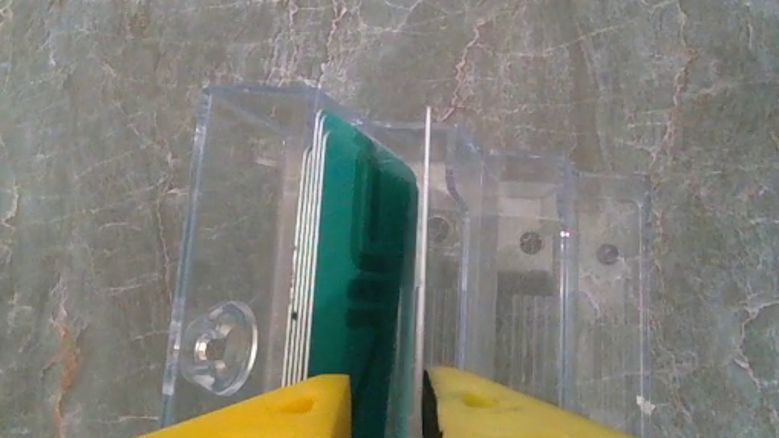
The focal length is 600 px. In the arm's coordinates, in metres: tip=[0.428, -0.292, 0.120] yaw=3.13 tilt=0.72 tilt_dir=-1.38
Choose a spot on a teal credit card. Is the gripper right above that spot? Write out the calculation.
Teal credit card: pixel (368, 254)
Going straight down, the gripper lands at: (409, 384)
Offset right in the picture: about -0.006 m
Offset up in the picture: about 0.026 m
Picture right, in the arm's axes = (cos(yaw), sin(yaw)) = (cos(3.13), sin(3.13)) = (-1.000, 0.012)
Picture up, in the arm's axes = (-sin(yaw), cos(yaw)) = (-0.012, -1.000)
Move = offset right * picture right + offset up * picture up = -0.006 * (-1.000, 0.012) + 0.026 * (-0.012, -1.000) = (0.006, -0.026) m
New position = tip + move = (0.428, -0.292) + (0.006, -0.026) = (0.434, -0.318) m
Length of the move = sqrt(0.006^2 + (-0.026)^2) = 0.027 m
Lined up (within 0.02 m)? 0.027 >= 0.02, so no
